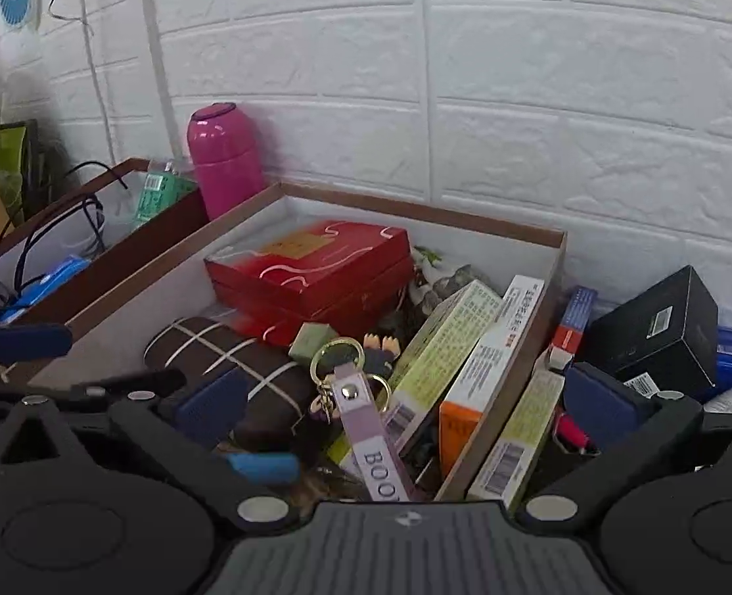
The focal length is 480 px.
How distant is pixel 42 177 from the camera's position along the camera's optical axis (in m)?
0.685

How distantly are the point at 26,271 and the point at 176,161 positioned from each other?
21.5 centimetres

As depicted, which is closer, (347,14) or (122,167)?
(347,14)

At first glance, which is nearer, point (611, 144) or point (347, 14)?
point (611, 144)

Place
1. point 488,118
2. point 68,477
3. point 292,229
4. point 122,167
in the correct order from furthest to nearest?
1. point 122,167
2. point 292,229
3. point 488,118
4. point 68,477

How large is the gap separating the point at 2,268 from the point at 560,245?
1.876 feet

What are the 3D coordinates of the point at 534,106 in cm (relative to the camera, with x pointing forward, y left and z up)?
(31.1, -11.7, 13.2)

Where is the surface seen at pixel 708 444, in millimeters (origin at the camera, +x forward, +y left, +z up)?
(73, -62, -29)

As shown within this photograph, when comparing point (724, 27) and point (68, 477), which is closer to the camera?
point (68, 477)

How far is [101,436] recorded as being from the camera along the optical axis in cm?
7.8

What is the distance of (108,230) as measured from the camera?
488mm

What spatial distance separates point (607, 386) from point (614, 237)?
271mm

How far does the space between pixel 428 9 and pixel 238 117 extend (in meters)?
0.202

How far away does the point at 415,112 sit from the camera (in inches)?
14.32

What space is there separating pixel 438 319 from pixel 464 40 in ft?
0.648

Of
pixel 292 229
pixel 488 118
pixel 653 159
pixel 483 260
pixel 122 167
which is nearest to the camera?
pixel 653 159

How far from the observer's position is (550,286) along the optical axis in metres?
0.290

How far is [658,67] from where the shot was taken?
248 millimetres

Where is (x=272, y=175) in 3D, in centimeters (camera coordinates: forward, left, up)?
(48.5, 9.6, 12.2)

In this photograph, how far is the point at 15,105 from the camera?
786 mm

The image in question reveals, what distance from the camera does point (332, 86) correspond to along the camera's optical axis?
38.9 cm

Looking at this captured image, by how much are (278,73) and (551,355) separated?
332 mm

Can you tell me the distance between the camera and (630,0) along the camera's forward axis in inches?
9.19
